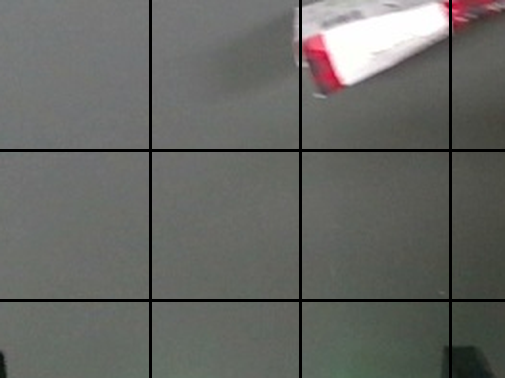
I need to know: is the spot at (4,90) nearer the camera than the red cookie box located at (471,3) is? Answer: No.
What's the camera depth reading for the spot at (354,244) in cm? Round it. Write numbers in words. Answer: Sixty-four centimetres.
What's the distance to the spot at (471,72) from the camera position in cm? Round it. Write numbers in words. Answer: Fifty-six centimetres.
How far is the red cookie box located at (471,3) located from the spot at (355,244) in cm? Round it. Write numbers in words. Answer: Twenty-six centimetres.
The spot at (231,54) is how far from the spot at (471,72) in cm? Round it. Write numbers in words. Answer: Eighteen centimetres.
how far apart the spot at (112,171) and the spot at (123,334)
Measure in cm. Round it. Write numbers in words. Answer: Seventeen centimetres.
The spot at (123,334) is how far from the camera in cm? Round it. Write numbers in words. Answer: Seventy centimetres.
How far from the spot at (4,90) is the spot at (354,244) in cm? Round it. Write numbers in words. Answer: Thirty-one centimetres.
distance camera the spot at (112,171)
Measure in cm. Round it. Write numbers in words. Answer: Sixty-two centimetres.
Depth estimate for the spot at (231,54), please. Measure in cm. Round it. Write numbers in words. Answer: Fifty-seven centimetres.
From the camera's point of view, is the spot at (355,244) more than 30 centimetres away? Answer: Yes.
